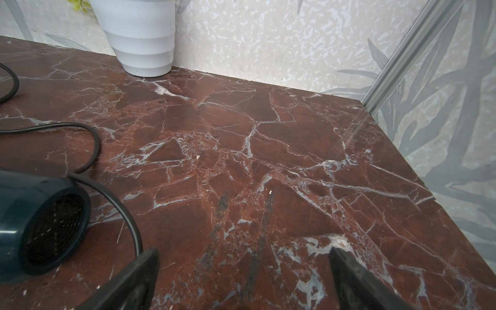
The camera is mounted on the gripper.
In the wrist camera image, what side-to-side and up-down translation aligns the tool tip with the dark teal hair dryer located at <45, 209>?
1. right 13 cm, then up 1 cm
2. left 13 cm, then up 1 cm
2.

